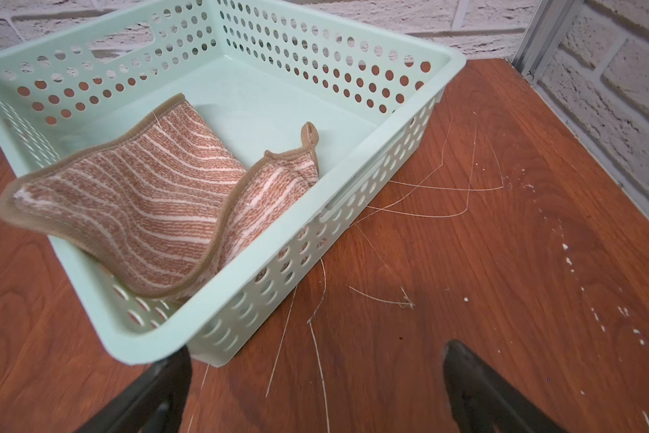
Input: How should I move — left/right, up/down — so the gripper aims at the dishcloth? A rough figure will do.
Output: Left 5 in, up 0 in
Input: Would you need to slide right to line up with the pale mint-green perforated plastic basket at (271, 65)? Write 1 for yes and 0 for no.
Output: 0
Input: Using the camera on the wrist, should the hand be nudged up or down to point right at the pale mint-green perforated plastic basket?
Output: Up
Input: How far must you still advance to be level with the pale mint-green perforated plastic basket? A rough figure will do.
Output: 12 in
